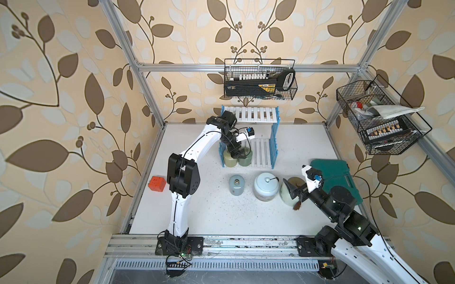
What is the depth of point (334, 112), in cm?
116.4
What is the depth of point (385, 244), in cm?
48.5
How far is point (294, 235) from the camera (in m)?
0.787
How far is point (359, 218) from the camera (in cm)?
52.2
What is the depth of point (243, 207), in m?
0.868
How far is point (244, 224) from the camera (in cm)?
81.8
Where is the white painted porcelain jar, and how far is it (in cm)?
(266, 185), 82.2 cm
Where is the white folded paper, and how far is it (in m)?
(387, 111), 0.647 m
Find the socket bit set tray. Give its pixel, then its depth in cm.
(394, 128), 66.7 cm
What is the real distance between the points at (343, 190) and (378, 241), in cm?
16.0
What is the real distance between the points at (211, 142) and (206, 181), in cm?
39.4
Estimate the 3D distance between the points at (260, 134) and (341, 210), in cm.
72.4
